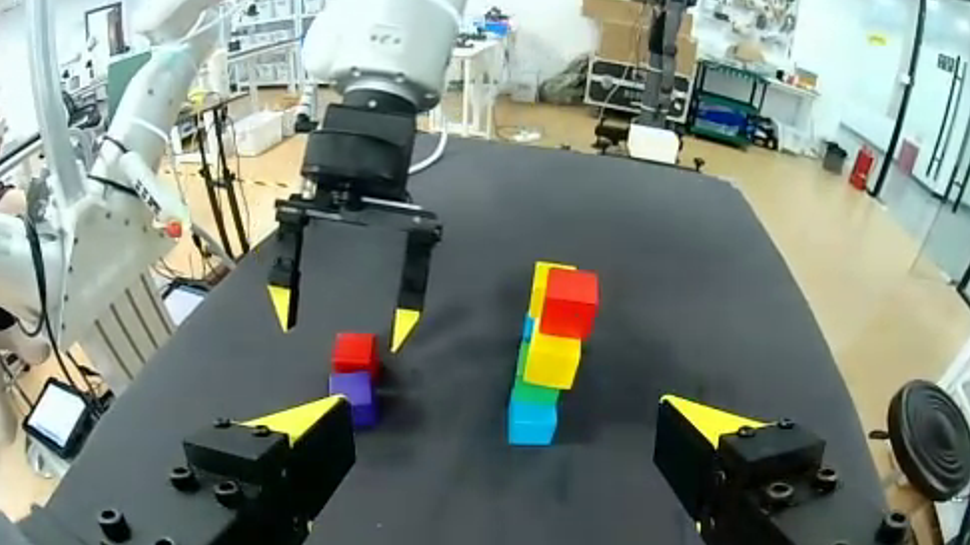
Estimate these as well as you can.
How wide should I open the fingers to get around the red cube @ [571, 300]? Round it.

Approximately 3 centimetres.

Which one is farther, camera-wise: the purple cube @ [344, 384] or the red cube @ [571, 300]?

The purple cube.

